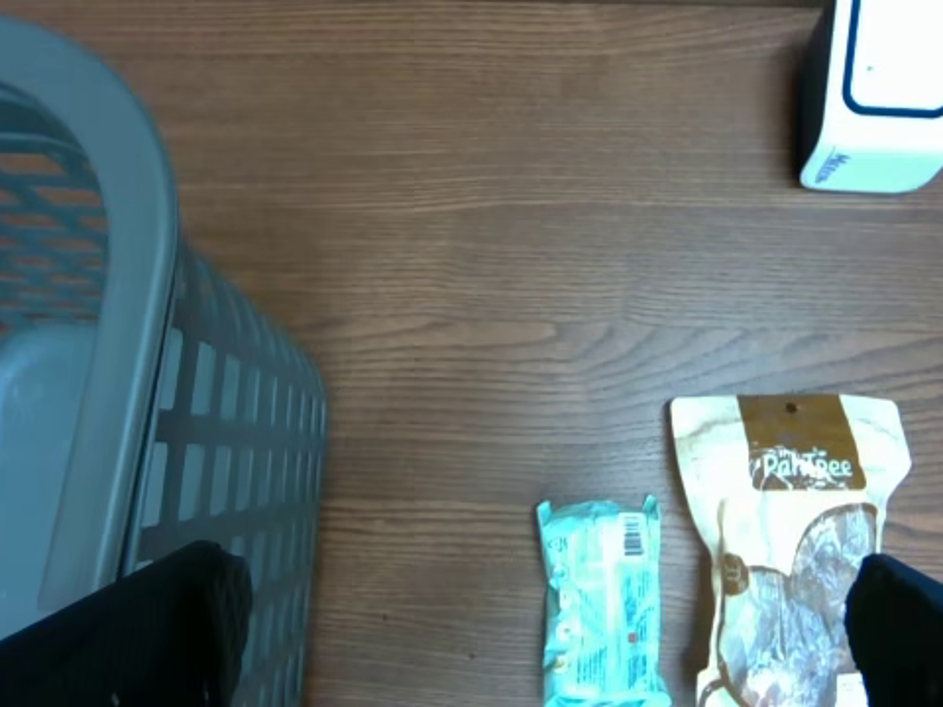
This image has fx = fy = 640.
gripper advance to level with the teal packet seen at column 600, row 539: 23 centimetres
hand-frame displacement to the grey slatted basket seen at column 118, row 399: 9 centimetres left / 1 centimetre up / 4 centimetres forward
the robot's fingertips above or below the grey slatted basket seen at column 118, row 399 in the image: below
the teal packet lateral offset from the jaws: 4 centimetres right
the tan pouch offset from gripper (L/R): 16 centimetres right
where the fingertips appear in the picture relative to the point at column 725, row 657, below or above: above
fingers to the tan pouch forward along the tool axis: 25 centimetres
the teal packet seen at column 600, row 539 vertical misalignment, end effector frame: 20 centimetres down
